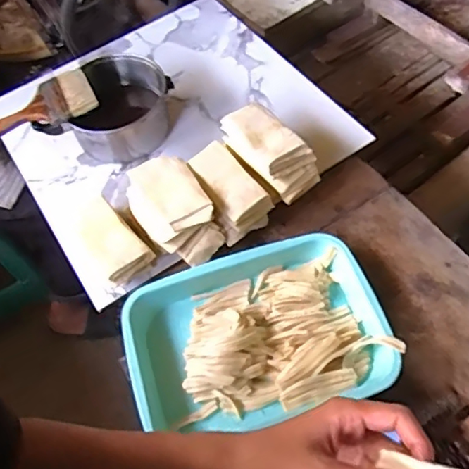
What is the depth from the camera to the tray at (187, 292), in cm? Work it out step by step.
Edge pixels: (127, 374), (380, 304)
Physical size across the view ≈ 33.1 cm
Apparent size = √((380 - 127)² + (374 - 304)²) = 263 px
Focal length ≈ 560 px
Depth = focal length · physical size / apparent size = 560 · 33.1 / 263 = 70.5 cm
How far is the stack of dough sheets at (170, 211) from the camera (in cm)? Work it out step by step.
Edge pixels: (142, 163), (207, 261)
Physical size across the view ≈ 16.3 cm
Apparent size = √((207 - 142)² + (261 - 163)²) = 118 px
Depth = focal length · physical size / apparent size = 560 · 16.3 / 118 = 77.4 cm
